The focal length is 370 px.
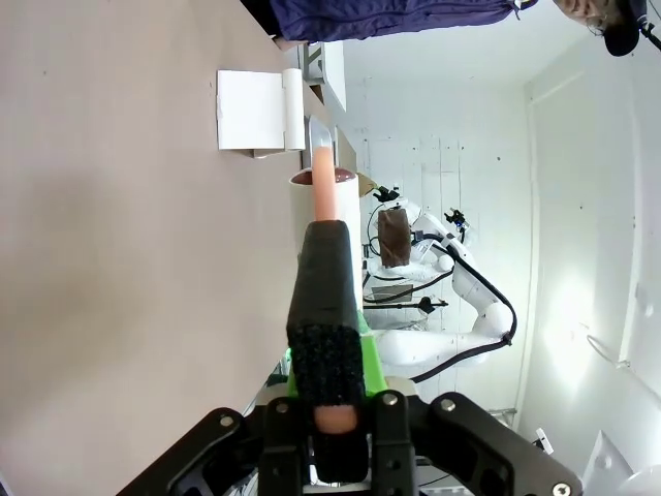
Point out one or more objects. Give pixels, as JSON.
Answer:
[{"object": "roll", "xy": [349, 205]}]

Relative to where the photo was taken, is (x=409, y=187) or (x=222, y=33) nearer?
(x=222, y=33)

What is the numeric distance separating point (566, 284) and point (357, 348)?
12.067 ft

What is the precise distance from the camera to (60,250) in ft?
0.62

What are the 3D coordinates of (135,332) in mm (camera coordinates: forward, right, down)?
(267, -162, 52)

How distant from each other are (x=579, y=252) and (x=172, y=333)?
3.38 metres

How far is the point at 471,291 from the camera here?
3.968ft

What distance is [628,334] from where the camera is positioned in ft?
6.70

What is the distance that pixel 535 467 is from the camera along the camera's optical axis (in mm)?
75

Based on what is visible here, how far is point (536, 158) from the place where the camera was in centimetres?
363.5

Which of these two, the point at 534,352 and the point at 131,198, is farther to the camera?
the point at 534,352

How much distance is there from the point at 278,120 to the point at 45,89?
0.32m

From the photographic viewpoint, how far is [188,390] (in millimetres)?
339

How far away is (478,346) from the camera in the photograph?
1.10 metres

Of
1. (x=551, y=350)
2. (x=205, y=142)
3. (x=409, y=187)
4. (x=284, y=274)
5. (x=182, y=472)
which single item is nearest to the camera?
(x=182, y=472)

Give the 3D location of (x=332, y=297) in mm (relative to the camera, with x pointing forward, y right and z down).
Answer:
(110, -2, 9)

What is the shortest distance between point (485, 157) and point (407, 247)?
11.539 feet

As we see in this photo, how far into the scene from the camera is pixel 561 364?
3091mm
